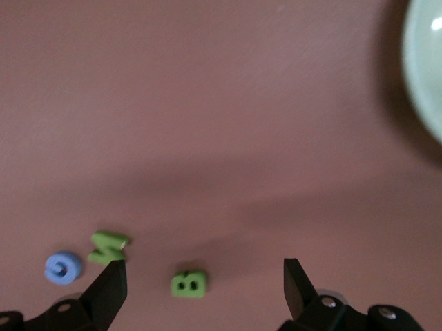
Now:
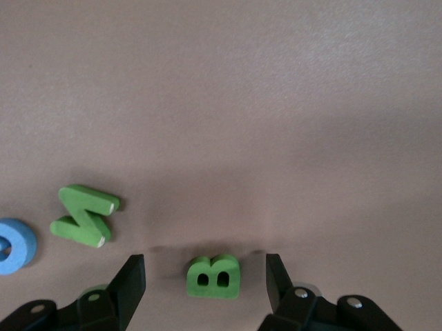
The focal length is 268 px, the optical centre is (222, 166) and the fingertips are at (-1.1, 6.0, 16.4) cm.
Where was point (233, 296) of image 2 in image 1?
[201, 295]
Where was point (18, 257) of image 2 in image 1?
[71, 274]
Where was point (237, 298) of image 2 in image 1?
[204, 297]
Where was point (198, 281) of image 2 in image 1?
[178, 287]
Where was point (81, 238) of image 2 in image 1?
[106, 263]
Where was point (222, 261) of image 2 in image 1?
[192, 274]
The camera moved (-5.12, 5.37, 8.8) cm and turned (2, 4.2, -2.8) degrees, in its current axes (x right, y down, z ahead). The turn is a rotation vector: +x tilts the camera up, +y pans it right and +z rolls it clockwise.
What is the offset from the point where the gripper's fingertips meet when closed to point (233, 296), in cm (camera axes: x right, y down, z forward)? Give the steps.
Match in image 1: (201, 295)
Lens distortion: small
Without the rotation = (201, 295) rotated by (-2, -4.2, 2.8) degrees = (174, 306)
Shift in x = 174 − 233 = -59 px
Pixels from centre = 174 − 222 = -48 px
Depth = (focal length × move right − pixels from centre × move ahead) / shift = (268 × (-5.12) − (-48) × 8.8) / (-59) = (-1372.16 − (-422.4)) / (-59) = -949.76 / (-59) = 16.1 cm
Right of the camera = (x − centre x) × depth / focal length = (233 − 222) × 16.1 / 268 = 0.7 cm
Down from the camera = (y − centre y) × depth / focal length = (296 − 166) × 16.1 / 268 = 7.8 cm
From the fingertips = (right, down, depth) − fingertips = (0.7, 7.8, 16.1) − (-1.1, 6.0, 16.4) = (1.8, 1.8, -0.3) cm
Between the fingers? no
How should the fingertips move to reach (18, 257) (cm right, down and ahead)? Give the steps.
Match in image 1: (71, 274)
Lens distortion: small, but the shift is too small to rely on once the turn is undone
Estimated depth ≈ 15.3 cm
Right of the camera ≈ -11.8 cm
Down from the camera ≈ 5.3 cm
From the fingertips = (right, down, depth) − fingertips = (-11.8, 5.3, 15.3) − (-1.1, 6.0, 16.4) = (-10.7, -0.7, -1.1) cm
Between the fingers? no
